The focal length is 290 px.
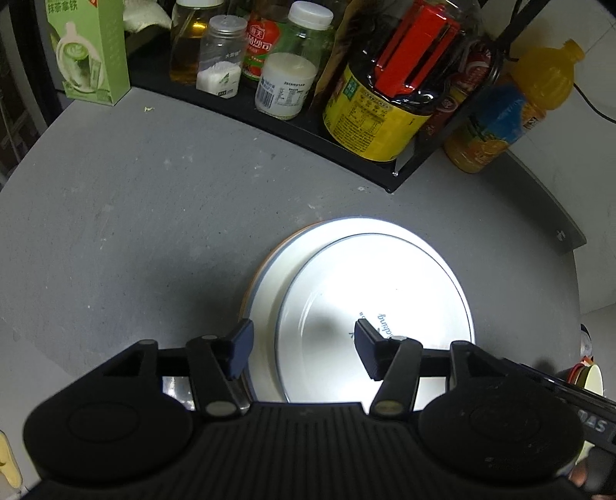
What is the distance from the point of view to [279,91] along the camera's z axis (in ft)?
0.797

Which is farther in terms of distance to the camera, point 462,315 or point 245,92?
point 245,92

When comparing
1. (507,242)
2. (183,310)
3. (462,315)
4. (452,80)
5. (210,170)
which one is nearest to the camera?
(183,310)

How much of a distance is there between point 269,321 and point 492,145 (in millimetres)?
362

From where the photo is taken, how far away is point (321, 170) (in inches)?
11.18

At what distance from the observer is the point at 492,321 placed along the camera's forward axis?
294mm

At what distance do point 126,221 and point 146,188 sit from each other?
0.035m

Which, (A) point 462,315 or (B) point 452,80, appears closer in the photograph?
(A) point 462,315

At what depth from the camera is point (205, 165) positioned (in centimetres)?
24.6

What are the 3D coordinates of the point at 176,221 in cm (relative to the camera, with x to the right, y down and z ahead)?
(-10.6, -3.0, 22.1)

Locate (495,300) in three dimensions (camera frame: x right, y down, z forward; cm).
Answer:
(24.4, 5.5, 30.6)

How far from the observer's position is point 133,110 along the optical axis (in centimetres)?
24.2

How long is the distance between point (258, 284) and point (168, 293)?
75mm

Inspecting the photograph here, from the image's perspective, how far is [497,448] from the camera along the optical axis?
1.54 inches

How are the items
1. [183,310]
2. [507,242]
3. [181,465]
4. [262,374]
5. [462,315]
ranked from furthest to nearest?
[507,242] → [462,315] → [183,310] → [262,374] → [181,465]

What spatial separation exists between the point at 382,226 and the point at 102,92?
1.067 feet

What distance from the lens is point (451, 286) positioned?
0.744ft

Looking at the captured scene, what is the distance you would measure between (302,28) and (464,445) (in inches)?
10.96

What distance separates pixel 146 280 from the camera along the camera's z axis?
19.8 centimetres

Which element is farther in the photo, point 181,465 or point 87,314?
point 87,314

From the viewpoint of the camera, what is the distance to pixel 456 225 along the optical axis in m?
0.324

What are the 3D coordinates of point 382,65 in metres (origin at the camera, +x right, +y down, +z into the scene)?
(0.064, -0.159, 0.194)

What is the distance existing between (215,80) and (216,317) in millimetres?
228
